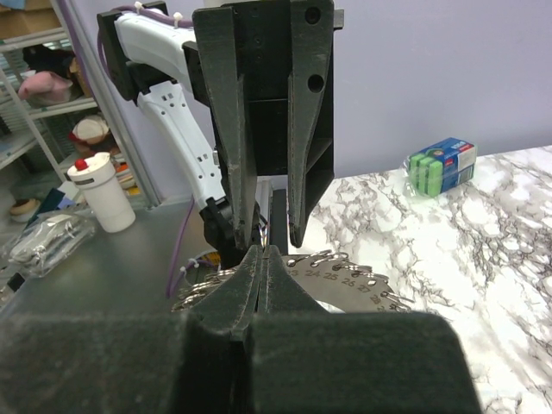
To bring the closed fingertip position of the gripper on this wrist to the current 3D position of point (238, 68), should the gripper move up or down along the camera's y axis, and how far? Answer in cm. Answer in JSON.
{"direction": "up", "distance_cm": 9.3}

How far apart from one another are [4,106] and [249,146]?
3.108 m

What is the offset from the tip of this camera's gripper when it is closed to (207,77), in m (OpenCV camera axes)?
(-0.030, -0.087, 0.025)

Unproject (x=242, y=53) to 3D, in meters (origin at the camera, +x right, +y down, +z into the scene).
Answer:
(-0.019, -0.085, 0.185)

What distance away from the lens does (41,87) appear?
81.00 inches

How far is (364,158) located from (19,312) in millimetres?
774

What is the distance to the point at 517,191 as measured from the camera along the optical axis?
641 mm

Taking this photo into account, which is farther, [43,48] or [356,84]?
[43,48]

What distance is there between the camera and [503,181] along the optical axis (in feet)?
2.215

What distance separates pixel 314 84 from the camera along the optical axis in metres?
0.173

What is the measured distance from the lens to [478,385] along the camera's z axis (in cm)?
37.6

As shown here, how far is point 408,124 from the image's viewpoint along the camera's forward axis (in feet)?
2.514

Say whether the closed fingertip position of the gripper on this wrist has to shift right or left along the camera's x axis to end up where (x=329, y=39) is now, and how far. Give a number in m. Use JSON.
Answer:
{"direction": "right", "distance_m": 0.031}

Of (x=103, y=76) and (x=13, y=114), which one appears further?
(x=13, y=114)

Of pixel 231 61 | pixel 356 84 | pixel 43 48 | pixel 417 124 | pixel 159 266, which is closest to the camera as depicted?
pixel 231 61

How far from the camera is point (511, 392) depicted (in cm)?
36.3

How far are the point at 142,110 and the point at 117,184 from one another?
295 millimetres

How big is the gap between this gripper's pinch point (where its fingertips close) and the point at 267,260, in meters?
0.026

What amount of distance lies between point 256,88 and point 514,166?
73.1 centimetres

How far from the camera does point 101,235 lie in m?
0.775

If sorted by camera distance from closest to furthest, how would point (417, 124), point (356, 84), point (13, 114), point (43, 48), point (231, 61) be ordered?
1. point (231, 61)
2. point (356, 84)
3. point (417, 124)
4. point (43, 48)
5. point (13, 114)

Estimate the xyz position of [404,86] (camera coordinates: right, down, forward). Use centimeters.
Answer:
(27.1, -26.1, 72.0)

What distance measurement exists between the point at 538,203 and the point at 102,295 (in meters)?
0.805

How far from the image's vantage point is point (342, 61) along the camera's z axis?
2.270 ft

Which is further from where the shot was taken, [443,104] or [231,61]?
[443,104]

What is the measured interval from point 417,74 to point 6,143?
273.3 cm

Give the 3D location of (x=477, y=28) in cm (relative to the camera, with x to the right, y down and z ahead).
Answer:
(39.2, -35.4, 65.8)
